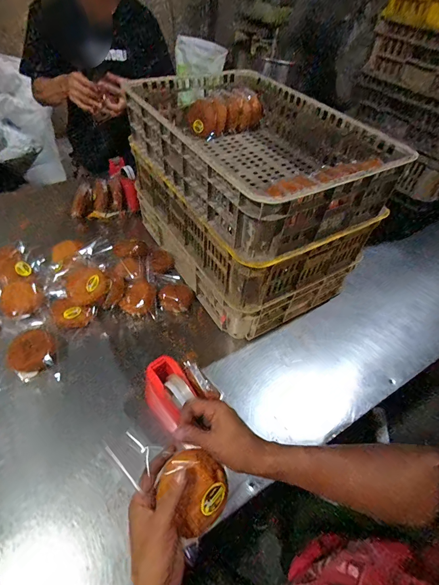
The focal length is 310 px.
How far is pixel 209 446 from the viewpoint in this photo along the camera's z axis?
1.291 ft

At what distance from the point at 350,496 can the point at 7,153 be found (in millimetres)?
2349

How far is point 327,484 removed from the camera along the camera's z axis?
1.279 feet

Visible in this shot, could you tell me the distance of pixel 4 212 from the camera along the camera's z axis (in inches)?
41.72

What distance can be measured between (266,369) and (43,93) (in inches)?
44.88

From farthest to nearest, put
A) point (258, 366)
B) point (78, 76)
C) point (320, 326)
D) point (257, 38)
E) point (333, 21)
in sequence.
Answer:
point (257, 38) > point (333, 21) > point (78, 76) > point (320, 326) > point (258, 366)

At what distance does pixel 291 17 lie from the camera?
1960 millimetres

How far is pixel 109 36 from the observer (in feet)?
3.450

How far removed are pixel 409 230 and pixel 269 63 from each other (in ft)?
6.686

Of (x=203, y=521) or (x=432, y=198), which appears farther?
(x=432, y=198)

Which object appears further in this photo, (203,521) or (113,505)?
(113,505)

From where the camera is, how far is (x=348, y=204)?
0.609 metres

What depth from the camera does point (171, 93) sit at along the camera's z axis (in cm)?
84.1

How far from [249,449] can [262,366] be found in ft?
1.153

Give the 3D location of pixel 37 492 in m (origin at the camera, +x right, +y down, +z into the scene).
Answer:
(-0.315, 0.346, 0.544)

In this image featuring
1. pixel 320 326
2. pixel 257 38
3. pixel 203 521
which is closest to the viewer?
pixel 203 521

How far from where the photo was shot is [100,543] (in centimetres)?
51.3

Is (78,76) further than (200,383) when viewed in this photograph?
Yes

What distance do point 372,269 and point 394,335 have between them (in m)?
0.255

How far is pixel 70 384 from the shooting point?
0.685 meters

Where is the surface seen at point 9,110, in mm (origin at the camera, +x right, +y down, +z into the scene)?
(-1334, -1152, 1989)

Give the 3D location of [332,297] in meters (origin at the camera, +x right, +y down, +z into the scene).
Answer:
(0.312, 0.015, 0.866)

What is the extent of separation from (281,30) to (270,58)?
196 millimetres
